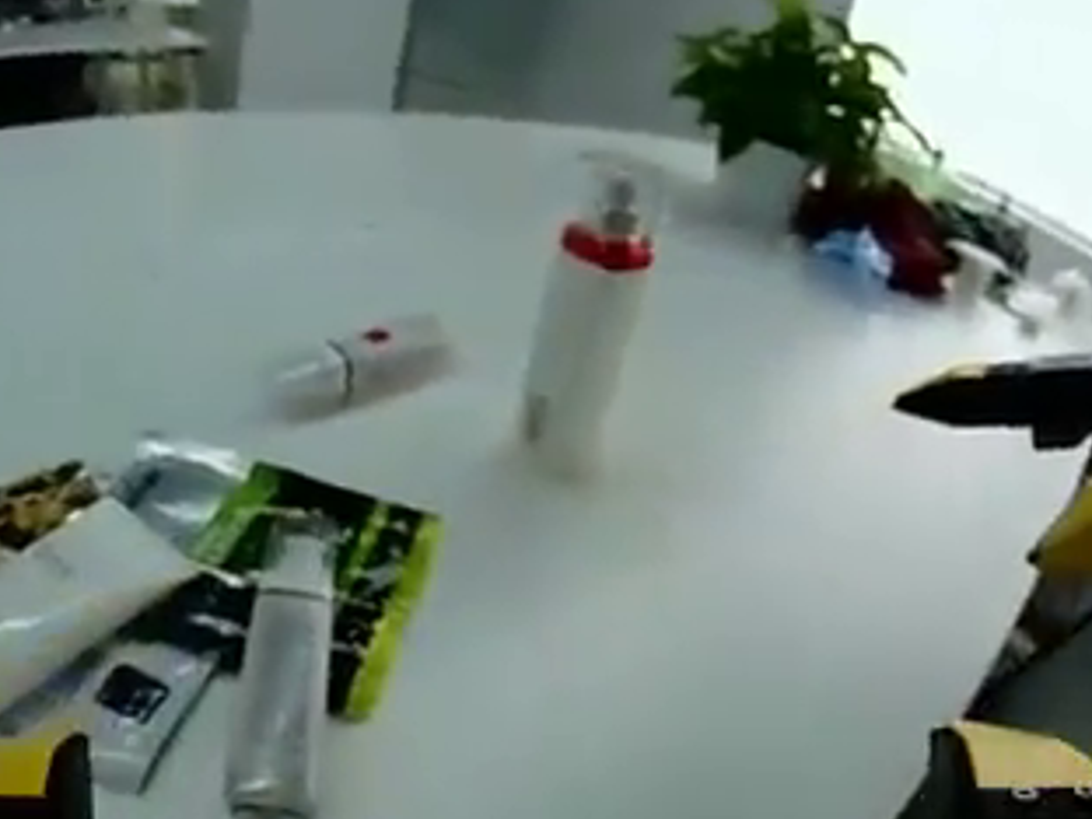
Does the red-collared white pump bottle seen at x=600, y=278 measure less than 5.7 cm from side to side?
yes

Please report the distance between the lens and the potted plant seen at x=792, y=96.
roughly 0.886 m

